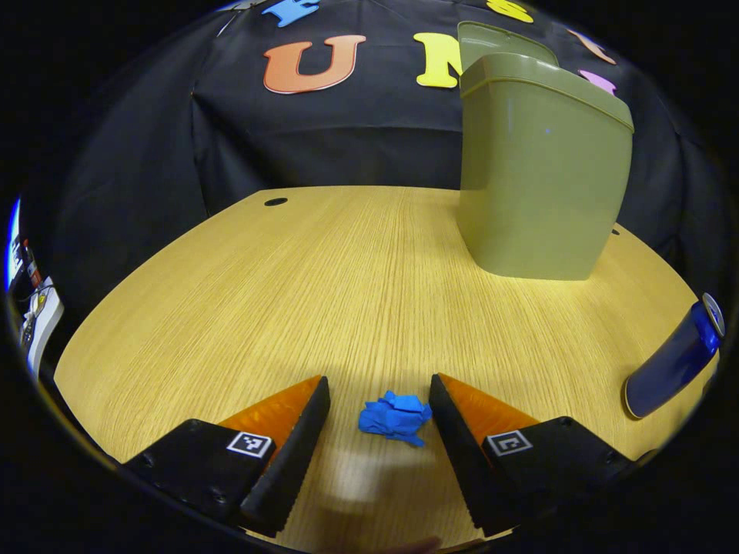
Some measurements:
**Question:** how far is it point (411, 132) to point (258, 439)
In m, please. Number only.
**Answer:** 0.698

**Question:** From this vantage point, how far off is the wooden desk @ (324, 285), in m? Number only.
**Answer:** 0.233

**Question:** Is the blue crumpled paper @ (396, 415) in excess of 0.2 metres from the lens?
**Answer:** no

